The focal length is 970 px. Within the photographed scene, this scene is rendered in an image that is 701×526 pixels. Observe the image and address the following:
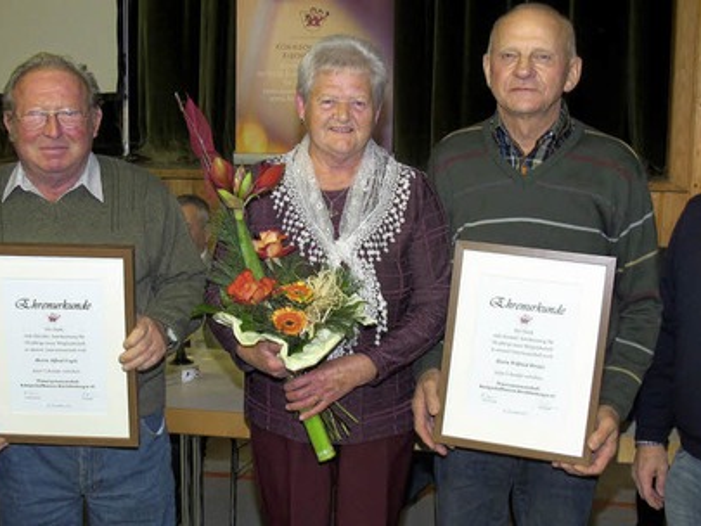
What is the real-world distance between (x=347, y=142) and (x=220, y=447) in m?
3.80

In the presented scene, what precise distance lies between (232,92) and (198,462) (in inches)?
155

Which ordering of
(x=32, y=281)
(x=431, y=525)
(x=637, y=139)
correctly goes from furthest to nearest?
(x=637, y=139)
(x=431, y=525)
(x=32, y=281)

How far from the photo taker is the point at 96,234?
242 cm

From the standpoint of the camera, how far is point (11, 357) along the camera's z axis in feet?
7.76

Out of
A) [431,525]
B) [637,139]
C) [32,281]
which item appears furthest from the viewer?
[637,139]

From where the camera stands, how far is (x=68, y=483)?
245 centimetres

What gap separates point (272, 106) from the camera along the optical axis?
6867 mm

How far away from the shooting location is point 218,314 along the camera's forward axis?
2277mm

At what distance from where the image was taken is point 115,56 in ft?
23.7

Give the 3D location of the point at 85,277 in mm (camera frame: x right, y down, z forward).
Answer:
(-641, 36, 2320)

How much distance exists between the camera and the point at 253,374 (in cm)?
248

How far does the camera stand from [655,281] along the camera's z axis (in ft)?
8.04

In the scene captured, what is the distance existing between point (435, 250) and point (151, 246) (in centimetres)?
72

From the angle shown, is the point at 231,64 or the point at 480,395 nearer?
the point at 480,395

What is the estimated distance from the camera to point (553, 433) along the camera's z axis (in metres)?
2.38

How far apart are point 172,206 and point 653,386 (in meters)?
1.35

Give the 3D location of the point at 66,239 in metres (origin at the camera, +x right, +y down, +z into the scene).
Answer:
(-0.71, -0.06, 2.40)

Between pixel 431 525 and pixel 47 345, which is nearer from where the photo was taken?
pixel 47 345

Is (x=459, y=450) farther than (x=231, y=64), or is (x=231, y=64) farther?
(x=231, y=64)

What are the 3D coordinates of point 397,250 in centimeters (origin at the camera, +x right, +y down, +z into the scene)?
(11, -3, 239)

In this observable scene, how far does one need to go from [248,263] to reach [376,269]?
12.6 inches

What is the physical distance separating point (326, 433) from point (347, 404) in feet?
0.31
